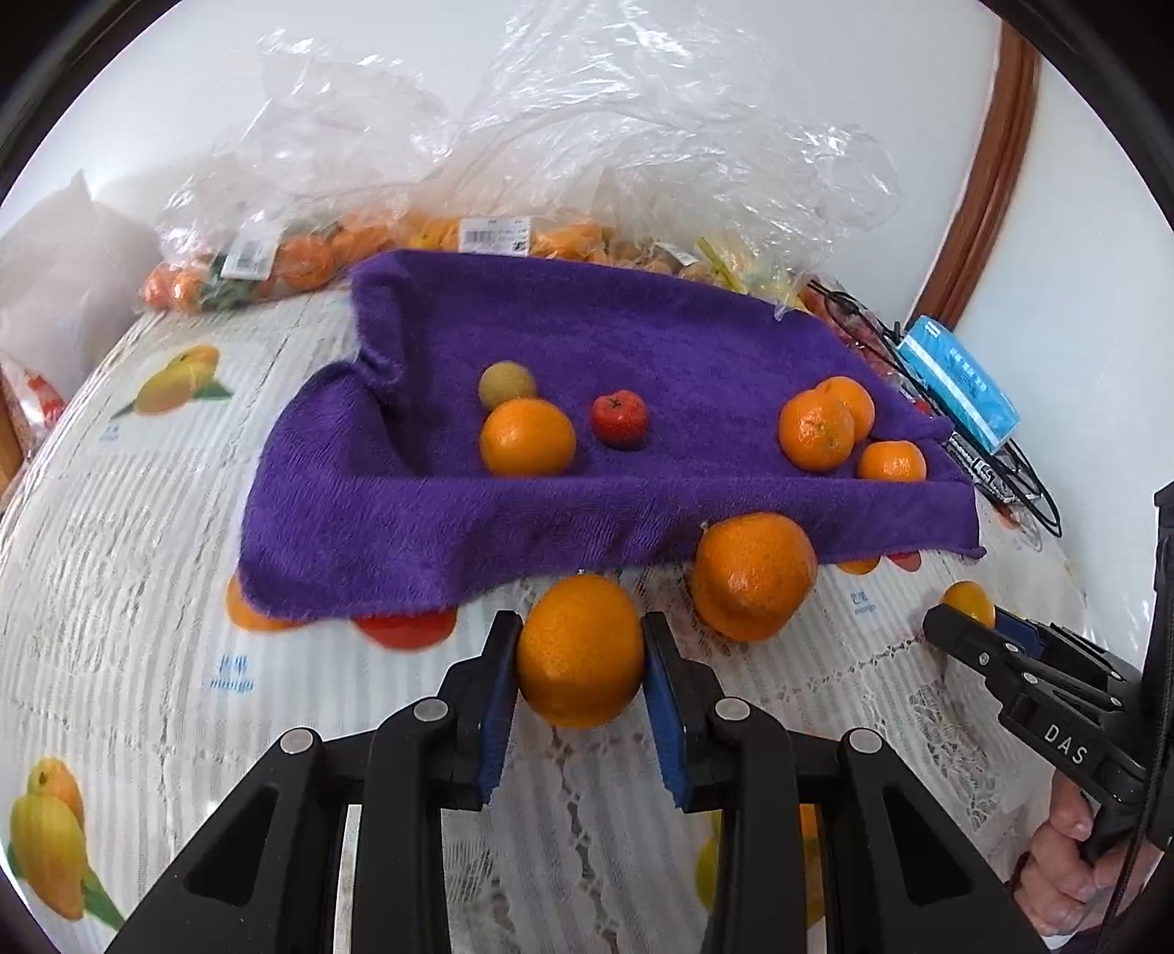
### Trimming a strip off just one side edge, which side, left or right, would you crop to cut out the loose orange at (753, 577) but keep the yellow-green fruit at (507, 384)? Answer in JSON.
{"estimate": "right"}

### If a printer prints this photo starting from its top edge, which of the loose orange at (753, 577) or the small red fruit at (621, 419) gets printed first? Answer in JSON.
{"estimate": "the small red fruit"}

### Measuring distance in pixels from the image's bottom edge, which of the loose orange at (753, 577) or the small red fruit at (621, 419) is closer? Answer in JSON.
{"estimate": "the loose orange"}

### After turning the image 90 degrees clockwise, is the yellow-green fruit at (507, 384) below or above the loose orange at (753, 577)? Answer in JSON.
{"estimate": "above"}

